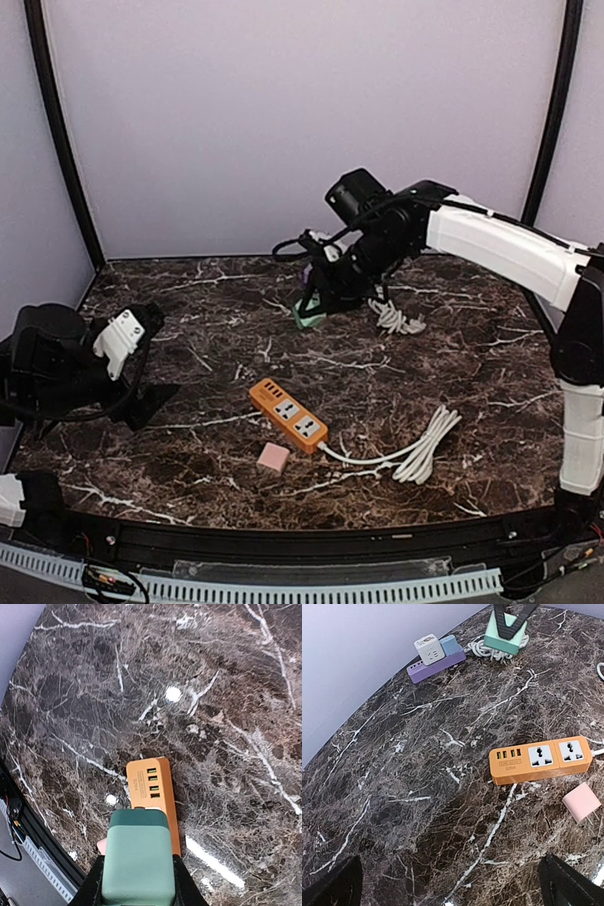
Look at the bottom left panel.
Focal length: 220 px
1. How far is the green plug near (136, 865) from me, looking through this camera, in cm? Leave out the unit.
7.0
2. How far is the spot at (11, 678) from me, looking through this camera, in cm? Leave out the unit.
47.4
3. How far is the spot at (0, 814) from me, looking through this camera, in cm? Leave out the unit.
50.3
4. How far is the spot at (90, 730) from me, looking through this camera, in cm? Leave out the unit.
34.5
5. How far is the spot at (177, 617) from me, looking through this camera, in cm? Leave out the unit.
27.5
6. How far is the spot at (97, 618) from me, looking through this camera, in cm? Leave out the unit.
34.0
